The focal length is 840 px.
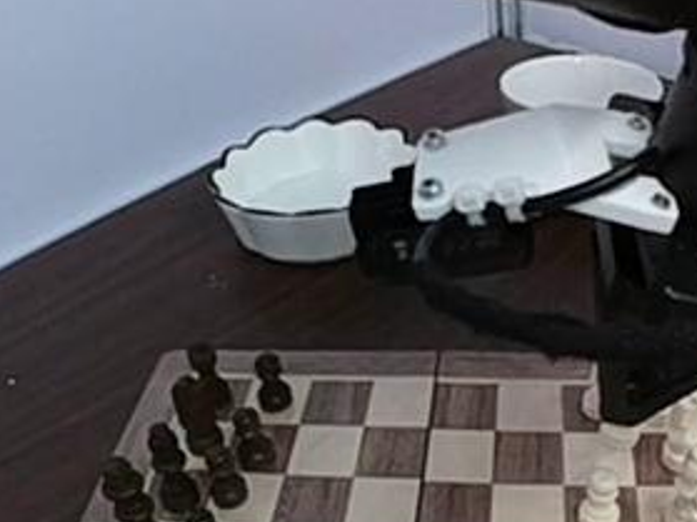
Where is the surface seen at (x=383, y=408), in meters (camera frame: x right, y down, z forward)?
(0.016, 0.067, 0.378)

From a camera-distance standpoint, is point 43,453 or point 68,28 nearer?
point 43,453

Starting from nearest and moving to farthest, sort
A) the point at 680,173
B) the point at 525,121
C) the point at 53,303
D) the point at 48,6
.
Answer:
the point at 680,173 → the point at 525,121 → the point at 53,303 → the point at 48,6

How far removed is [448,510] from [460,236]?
5.42 inches

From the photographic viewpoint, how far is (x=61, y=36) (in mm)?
586

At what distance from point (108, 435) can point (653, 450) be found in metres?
0.267

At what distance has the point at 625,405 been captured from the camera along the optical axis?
0.286m

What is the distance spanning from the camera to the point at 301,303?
19.60 inches

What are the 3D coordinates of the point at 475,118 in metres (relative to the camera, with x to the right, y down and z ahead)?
(0.108, -0.121, 0.701)

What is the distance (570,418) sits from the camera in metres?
0.358

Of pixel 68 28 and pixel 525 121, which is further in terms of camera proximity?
pixel 68 28

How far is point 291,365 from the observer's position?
411 millimetres

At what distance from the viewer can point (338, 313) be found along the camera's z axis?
0.484 meters

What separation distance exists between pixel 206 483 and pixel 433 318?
0.175m

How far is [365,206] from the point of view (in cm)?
24.6

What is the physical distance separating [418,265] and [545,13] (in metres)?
0.727

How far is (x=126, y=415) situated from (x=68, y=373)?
6.0 cm

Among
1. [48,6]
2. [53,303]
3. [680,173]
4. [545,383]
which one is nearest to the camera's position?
[680,173]

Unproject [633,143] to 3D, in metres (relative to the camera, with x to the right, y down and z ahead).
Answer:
(0.086, -0.036, 0.244)

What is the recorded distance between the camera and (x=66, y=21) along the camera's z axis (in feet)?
1.920

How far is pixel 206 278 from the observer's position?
1.750 feet

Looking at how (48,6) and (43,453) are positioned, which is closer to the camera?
(43,453)

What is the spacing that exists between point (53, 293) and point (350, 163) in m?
0.228
